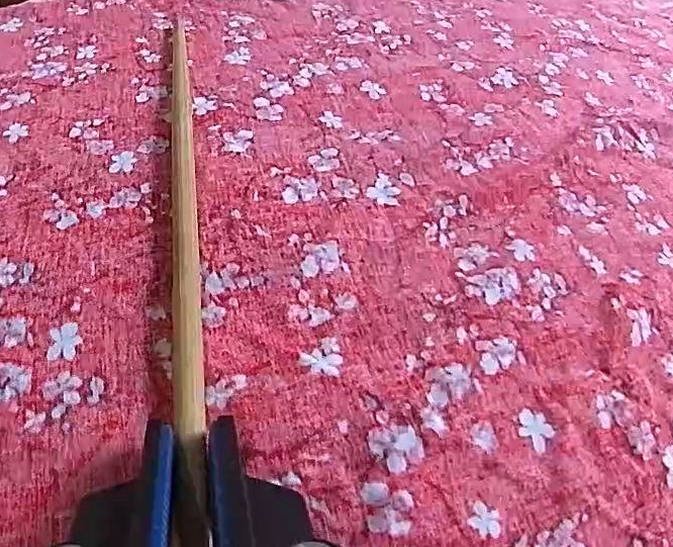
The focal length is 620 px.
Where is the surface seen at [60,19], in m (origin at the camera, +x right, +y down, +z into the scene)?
(-0.118, -0.115, 0.242)

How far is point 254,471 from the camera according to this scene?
123mm

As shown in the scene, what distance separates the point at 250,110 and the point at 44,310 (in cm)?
10.2

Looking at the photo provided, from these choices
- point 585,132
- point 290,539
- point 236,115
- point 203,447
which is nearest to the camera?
point 290,539

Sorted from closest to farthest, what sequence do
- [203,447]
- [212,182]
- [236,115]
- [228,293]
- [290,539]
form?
[290,539], [203,447], [228,293], [212,182], [236,115]

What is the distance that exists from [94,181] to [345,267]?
0.078 m

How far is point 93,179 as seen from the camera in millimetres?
175

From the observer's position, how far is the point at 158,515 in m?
0.079

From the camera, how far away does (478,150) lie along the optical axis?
209 mm

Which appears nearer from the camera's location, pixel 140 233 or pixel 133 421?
pixel 133 421

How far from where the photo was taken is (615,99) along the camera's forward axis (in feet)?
0.851

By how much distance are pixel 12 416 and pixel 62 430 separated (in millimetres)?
13

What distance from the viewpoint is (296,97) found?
0.708 ft

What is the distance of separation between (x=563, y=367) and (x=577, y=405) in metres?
0.012

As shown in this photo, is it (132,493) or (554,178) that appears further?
(554,178)

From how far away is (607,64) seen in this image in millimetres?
280

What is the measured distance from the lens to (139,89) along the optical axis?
0.686 ft

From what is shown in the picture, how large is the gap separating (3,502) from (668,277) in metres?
0.193

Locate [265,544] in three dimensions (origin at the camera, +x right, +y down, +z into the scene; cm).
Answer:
(-0.8, 3.6, 7.7)

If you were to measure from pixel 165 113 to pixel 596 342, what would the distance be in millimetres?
153

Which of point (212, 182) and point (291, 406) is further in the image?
point (212, 182)

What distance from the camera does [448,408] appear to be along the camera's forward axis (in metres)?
0.138

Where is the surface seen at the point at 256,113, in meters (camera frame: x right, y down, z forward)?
(-0.026, -0.054, 0.206)
